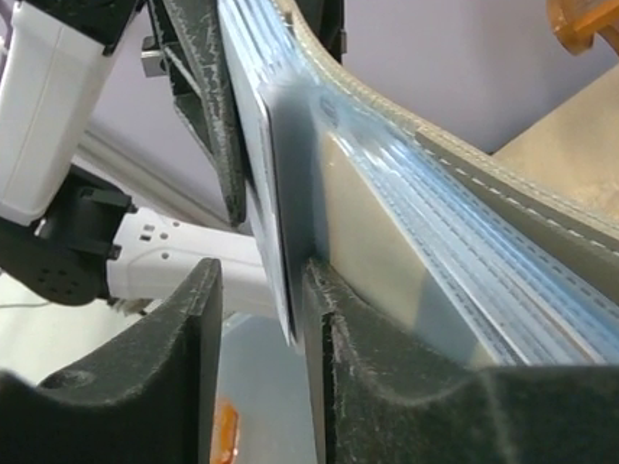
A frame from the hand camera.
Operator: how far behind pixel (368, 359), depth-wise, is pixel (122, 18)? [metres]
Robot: 0.198 m
